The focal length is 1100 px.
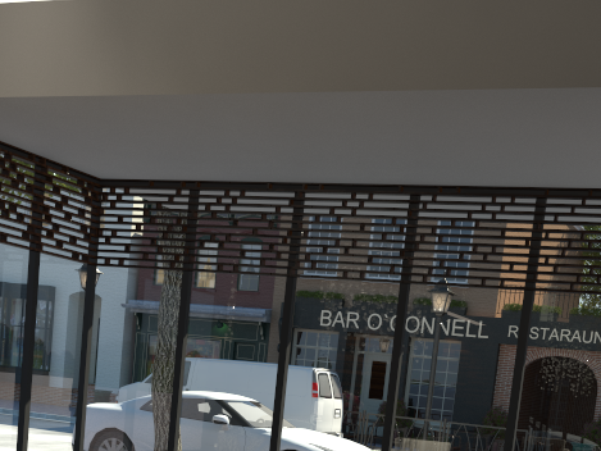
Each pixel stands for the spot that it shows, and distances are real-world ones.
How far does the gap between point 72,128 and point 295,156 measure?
140 cm

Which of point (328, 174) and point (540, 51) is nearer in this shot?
point (540, 51)

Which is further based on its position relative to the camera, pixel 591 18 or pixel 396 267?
pixel 396 267

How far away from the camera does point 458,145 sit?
21.8ft

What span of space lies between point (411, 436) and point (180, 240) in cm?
233

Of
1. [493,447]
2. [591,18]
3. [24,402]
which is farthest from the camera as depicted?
[24,402]

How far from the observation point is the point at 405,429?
7.74 m

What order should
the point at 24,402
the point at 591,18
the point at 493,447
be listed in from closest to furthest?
the point at 591,18 → the point at 493,447 → the point at 24,402

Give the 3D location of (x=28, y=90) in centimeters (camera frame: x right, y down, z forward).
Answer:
(-150, -72, 653)

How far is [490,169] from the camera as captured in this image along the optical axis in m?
7.22

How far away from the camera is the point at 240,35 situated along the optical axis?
6.05 m

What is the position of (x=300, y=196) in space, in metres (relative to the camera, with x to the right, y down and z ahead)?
(0.00, -0.19, 8.29)

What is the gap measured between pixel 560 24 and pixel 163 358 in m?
4.30

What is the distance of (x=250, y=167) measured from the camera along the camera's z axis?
791 cm

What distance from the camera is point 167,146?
24.6ft

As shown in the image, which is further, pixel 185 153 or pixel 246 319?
pixel 246 319

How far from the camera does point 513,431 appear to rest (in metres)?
7.42

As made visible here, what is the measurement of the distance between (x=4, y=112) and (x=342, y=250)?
8.24 feet

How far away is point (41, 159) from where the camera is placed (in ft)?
27.3

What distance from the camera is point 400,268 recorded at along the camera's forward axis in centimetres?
796

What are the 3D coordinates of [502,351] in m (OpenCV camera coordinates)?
(1.37, 0.83, 7.57)

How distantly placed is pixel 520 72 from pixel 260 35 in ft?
4.42

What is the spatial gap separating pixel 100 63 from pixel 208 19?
2.17 ft
